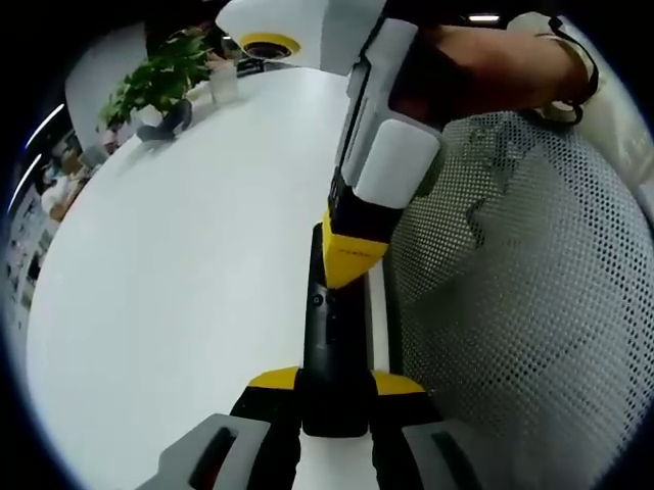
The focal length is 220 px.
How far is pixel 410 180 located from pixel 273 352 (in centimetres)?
12.7

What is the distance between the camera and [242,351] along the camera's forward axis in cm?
12.9

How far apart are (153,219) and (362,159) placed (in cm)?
27.9

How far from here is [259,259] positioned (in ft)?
0.547

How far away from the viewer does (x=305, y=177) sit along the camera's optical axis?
223 millimetres

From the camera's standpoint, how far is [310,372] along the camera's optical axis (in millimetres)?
112

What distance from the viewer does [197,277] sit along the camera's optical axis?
0.158 metres

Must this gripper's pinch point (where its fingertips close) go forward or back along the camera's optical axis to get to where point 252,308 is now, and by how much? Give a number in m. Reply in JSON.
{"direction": "forward", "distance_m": 0.021}

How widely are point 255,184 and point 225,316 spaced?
0.491 feet

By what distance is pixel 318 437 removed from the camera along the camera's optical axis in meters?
0.099

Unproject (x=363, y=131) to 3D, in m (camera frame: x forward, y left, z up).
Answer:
(0.055, -0.007, 0.039)

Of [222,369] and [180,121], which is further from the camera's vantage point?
[180,121]

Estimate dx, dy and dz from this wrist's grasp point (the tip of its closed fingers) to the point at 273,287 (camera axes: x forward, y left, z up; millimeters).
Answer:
(30, 45, 32)

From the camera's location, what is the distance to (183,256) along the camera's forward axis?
0.552ft

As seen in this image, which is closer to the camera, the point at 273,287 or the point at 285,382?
the point at 285,382

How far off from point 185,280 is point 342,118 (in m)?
0.344

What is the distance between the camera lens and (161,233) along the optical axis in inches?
7.28

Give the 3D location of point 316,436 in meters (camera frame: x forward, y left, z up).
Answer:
(0.092, 0.012, -0.098)

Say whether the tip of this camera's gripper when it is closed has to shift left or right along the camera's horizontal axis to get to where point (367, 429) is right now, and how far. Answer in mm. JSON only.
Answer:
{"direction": "right", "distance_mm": 19}

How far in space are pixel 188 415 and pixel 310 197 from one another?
0.722ft

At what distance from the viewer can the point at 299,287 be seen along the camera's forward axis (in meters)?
0.154

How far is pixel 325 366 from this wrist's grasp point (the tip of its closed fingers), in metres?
0.015

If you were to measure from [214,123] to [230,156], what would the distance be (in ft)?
0.763

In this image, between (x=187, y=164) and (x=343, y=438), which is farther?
(x=187, y=164)

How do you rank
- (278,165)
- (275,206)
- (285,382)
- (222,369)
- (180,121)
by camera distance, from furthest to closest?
1. (180,121)
2. (278,165)
3. (275,206)
4. (222,369)
5. (285,382)

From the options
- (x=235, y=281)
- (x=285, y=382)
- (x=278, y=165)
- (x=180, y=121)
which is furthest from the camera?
(x=180, y=121)

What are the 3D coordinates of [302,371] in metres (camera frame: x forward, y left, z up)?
(0.109, 0.020, -0.061)
